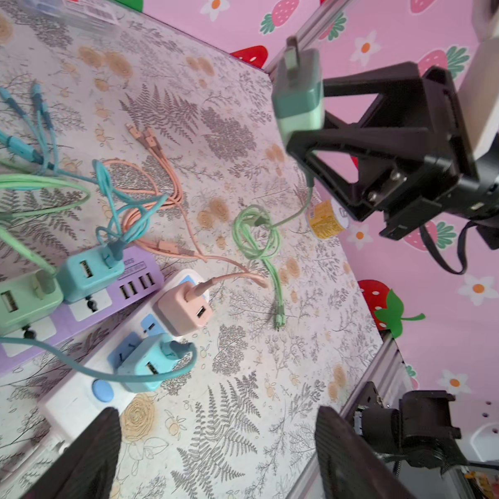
**Turn the image a quarter turn counterclockwise. Which of the white power strip at pixel (74,401) or the purple power strip at pixel (135,283) would then be further right?
A) the purple power strip B) the white power strip**
B) the white power strip

**When handing tools across in bottom-to-top image order, which of the purple power strip at pixel (135,283) or the white power strip at pixel (74,401) passes over first?
A) the white power strip B) the purple power strip**
A) the white power strip

**To blur out the purple power strip at pixel (135,283) for privacy, which half of the image should I blur, left or right?
A) right B) left**
B) left

